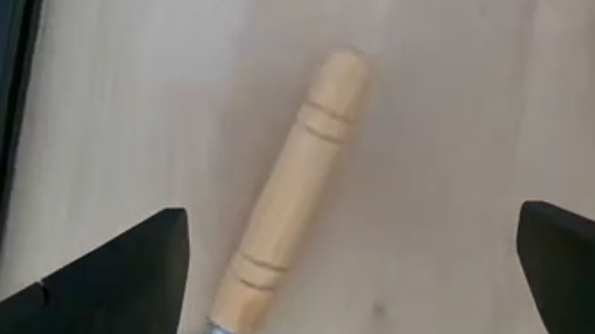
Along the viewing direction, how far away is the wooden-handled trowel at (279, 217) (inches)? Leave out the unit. 6.5
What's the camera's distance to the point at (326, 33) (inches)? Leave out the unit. 7.0
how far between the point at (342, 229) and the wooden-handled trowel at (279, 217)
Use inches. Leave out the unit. 1.0
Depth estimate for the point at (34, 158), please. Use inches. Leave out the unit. 6.9
